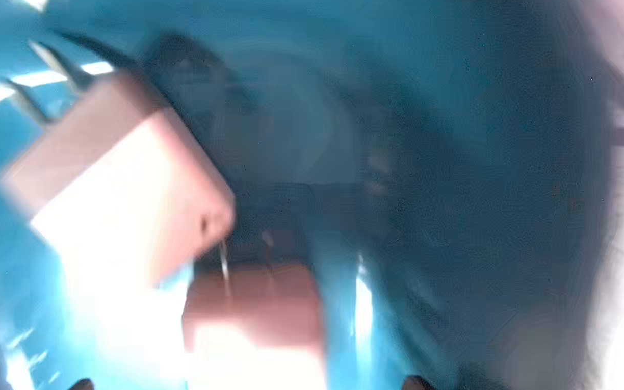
Input: whether the surface at [96, 354] is farther from the viewer than the surface at [188, 54]
Output: Yes
Input: how far away is the pink plug at [258, 354] from the camera in this shot
Output: I'd say 0.094 m.
Input: Which is the closer of the two, the surface at [260, 173] or the surface at [146, 146]?
Output: the surface at [146, 146]
Input: Depth check: is the surface at [383, 319] in front of the surface at [102, 203] from the camera's point of view?
Output: No
Input: Could you estimate how far the surface at [257, 103] is from the camera?
Output: Its depth is about 0.105 m.
